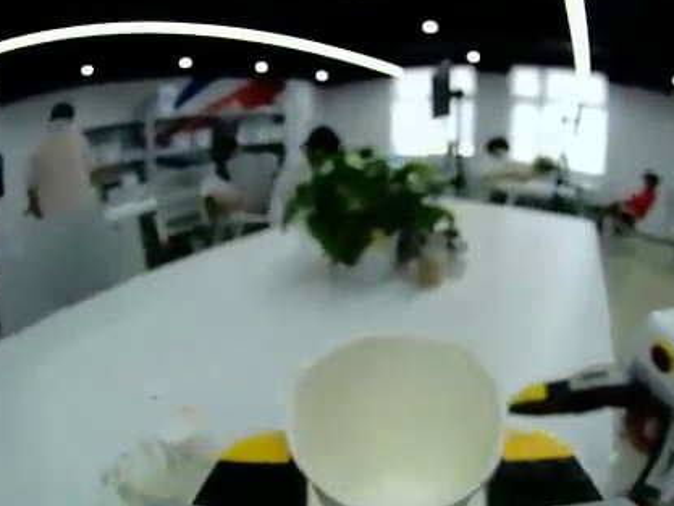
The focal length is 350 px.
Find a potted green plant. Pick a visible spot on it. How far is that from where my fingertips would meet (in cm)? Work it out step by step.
Where the fingertips would meet: pixel (379, 417), depth ≈ 12.4 cm
Potted green plant: pixel (359, 206), depth ≈ 67.3 cm
Ahead = object depth - fingertip depth = 67.3 - 12.4 = 54.9 cm
Right of the fingertips ≈ -5.1 cm
Down from the fingertips ≈ -20.7 cm
Straight-line distance = sqrt(ahead^2 + right^2 + down^2) = sqrt(54.9^2 + (-5.1)^2 + (-20.7)^2) = 58.9 cm
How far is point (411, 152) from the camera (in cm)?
578.2
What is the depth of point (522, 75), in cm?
449.4
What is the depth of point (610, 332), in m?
0.595
